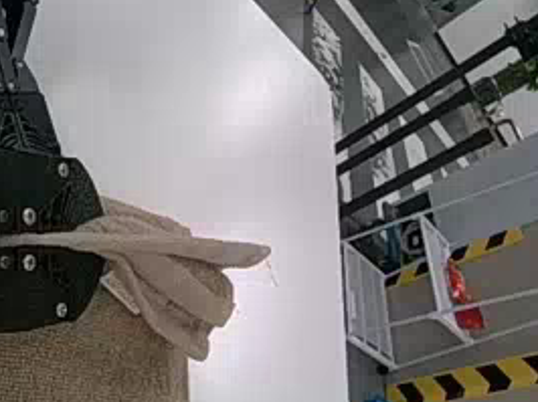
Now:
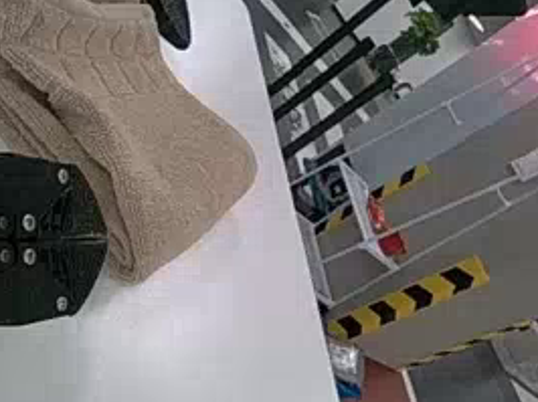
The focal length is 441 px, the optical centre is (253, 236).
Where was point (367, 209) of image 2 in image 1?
[444, 271]
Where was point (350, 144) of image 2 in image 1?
[437, 199]
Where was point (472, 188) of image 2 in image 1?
out of view
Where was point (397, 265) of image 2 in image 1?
[473, 340]
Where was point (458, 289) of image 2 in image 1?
out of view
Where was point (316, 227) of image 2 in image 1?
[387, 278]
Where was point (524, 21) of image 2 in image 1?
out of view
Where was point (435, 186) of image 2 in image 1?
[529, 257]
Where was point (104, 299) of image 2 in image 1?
out of view
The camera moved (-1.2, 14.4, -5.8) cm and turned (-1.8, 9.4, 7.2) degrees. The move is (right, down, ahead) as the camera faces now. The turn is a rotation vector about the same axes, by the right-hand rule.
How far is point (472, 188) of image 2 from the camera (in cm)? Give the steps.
In image 1: out of view, so can't triangulate
Depth by eye ≈ 204.4 cm
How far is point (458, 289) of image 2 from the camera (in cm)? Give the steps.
In image 1: out of view, so can't triangulate
Depth by eye ≈ 193.8 cm
